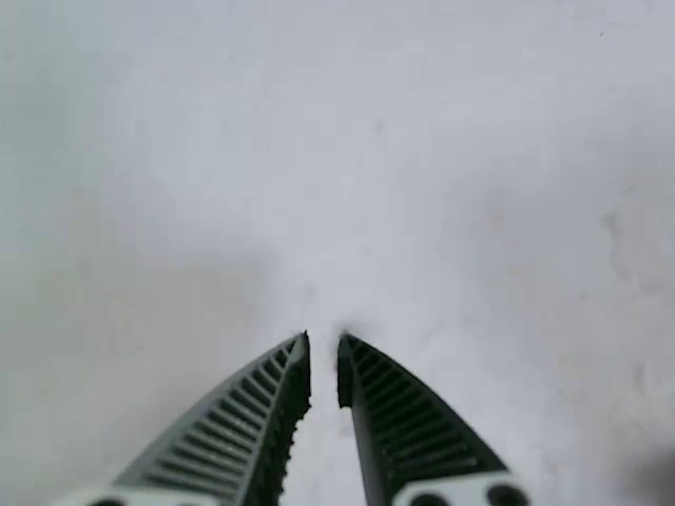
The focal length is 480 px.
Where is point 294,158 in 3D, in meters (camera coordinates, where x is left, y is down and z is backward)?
(0.011, -0.032, -0.173)

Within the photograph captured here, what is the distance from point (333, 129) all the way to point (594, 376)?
0.422 ft

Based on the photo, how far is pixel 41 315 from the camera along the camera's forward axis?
16.2cm

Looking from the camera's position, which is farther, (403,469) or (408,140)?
(408,140)

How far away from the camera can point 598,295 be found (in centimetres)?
17.4

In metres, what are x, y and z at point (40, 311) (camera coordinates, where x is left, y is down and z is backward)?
(0.096, 0.022, -0.162)

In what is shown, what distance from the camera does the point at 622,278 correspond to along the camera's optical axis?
0.577 ft

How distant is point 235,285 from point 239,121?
0.193 ft

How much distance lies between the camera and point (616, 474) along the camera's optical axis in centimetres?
16.8

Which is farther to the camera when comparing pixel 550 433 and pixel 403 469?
pixel 550 433

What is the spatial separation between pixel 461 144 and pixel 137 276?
125 mm

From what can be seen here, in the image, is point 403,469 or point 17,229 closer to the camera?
point 403,469

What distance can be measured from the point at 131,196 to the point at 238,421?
0.103 m

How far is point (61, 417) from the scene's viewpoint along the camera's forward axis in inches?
6.26

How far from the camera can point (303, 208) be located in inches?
6.75

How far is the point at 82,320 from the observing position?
0.534 feet

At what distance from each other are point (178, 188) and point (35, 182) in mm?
49

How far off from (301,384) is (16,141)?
0.134 metres

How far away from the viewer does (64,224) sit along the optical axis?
166 mm

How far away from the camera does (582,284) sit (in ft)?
0.573

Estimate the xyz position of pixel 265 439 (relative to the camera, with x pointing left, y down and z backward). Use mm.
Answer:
(11, 36, -90)
